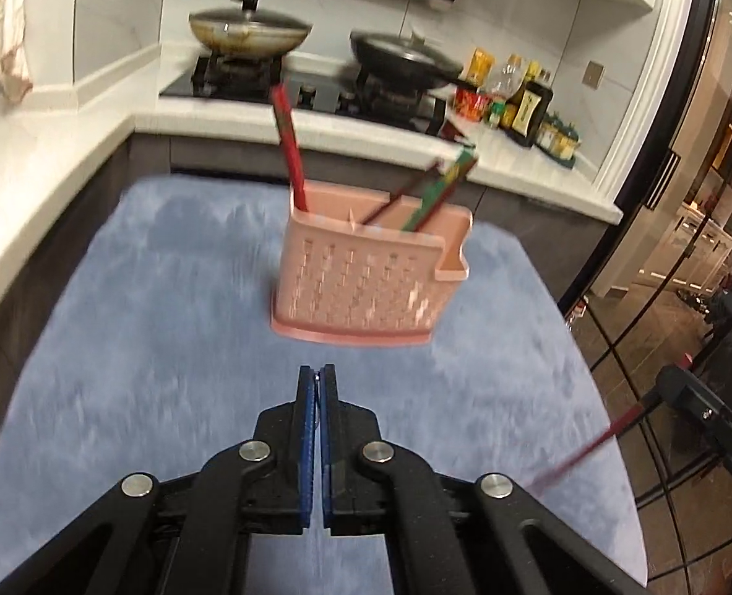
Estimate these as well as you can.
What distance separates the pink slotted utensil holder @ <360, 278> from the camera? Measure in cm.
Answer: 35.1 centimeters.
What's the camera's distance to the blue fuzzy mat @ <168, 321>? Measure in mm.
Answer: 357 millimeters.
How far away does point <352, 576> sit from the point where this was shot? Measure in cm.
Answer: 24.4 centimeters.
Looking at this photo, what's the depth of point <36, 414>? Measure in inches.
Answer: 9.3 inches.
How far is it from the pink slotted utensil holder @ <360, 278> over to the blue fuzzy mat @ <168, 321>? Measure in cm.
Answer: 20.4 centimeters.
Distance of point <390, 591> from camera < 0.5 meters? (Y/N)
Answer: Y.
